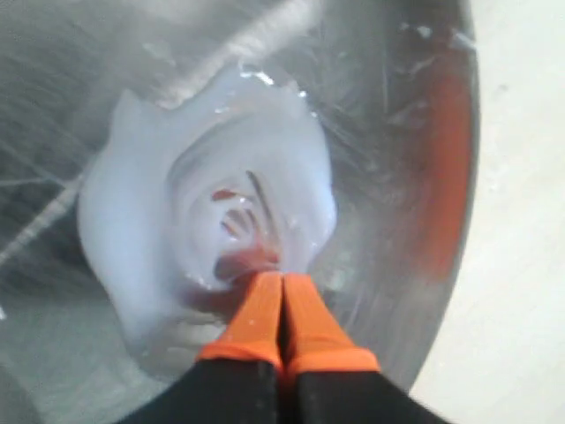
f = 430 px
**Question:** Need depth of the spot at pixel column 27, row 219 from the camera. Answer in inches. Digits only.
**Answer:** 3.3

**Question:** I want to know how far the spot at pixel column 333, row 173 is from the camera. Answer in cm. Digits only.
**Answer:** 10.9

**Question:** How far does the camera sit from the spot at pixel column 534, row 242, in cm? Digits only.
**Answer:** 15.7

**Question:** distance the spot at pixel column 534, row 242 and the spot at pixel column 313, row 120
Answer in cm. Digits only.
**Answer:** 10.6

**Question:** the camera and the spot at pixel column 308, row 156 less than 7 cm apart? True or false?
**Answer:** false

